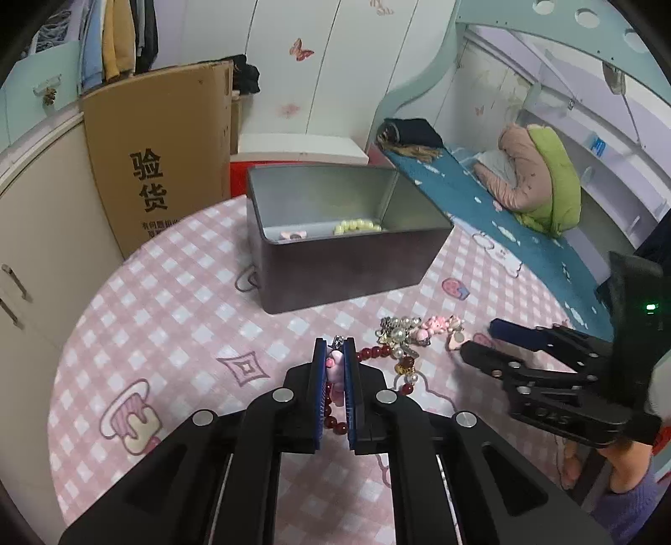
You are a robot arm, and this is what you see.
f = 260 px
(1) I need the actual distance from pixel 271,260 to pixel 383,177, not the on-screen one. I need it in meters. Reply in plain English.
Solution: distance from pixel 271,260 to pixel 383,177 is roughly 0.155 m
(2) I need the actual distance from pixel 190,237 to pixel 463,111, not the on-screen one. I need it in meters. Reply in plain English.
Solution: distance from pixel 190,237 to pixel 463,111 is roughly 1.853 m
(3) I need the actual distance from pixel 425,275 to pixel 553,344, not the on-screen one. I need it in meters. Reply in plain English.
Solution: distance from pixel 425,275 to pixel 553,344 is roughly 0.136 m
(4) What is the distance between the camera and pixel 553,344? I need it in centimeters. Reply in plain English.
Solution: The z-distance from the camera to pixel 553,344 is 15.7 cm.
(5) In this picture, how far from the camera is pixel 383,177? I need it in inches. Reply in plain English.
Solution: The distance from the camera to pixel 383,177 is 9.3 in.
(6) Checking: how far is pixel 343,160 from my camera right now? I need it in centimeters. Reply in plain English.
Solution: Along the camera's viewing axis, pixel 343,160 is 118.8 cm out.
